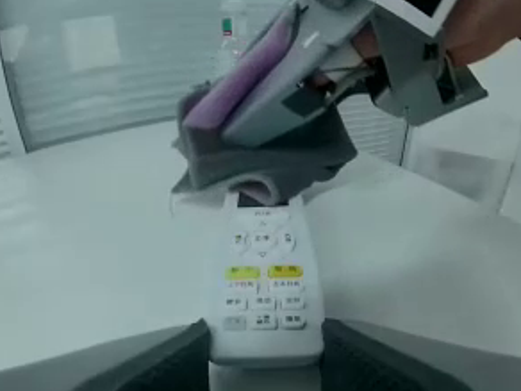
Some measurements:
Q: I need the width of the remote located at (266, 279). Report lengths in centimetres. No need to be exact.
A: 4
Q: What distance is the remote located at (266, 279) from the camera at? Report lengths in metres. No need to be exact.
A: 0.11
